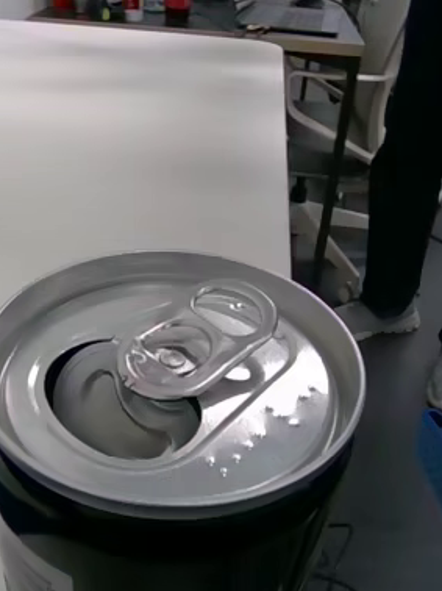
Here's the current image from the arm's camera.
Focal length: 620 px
Query: From the camera's point of view, is pixel (78, 255) or pixel (341, 272) farther away?
Result: pixel (341, 272)
Query: Are the camera and pixel (305, 136) separated by more than 300cm? Answer yes or no.
Result: no
Query: Checking: how far is pixel (374, 401) from my camera right now (centimetres)?
Result: 154cm
